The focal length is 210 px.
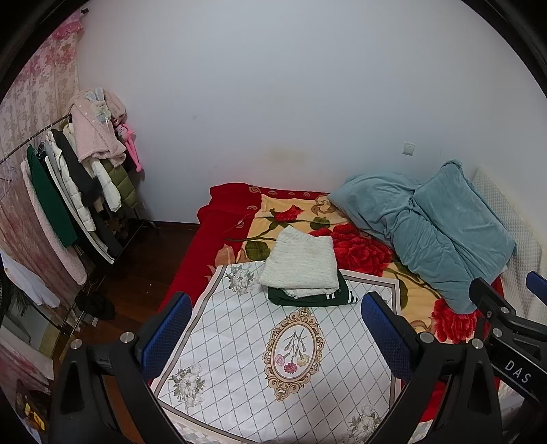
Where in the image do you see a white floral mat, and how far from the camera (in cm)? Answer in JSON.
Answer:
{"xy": [239, 342], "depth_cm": 65.5}

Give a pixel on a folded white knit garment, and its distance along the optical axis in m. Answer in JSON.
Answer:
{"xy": [299, 261], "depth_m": 0.738}

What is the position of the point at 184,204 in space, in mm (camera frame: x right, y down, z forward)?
(-726, -212, 1572)

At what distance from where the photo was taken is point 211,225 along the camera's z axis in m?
1.097

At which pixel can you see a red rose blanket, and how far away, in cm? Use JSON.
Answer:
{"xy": [359, 253], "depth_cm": 94.9}

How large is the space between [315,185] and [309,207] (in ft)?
0.653

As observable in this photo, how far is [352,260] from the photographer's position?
91.7 cm

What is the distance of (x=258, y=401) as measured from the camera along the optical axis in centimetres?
49.5

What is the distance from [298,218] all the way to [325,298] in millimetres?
537

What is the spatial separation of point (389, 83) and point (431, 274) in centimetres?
101.8

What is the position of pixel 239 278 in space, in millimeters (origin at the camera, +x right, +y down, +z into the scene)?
(-148, 198, 859)

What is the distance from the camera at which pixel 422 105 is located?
83.9 cm

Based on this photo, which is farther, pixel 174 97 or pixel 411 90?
pixel 174 97

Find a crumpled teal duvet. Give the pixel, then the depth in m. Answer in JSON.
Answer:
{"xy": [434, 225], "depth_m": 0.813}

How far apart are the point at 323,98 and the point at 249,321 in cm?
113.4

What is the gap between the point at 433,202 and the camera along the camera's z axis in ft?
2.687

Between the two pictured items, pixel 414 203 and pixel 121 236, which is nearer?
pixel 414 203

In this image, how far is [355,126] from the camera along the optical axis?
103.3 centimetres

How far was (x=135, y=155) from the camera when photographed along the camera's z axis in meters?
1.259

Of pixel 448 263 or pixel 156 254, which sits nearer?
pixel 448 263

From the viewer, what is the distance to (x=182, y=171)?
53.85 inches
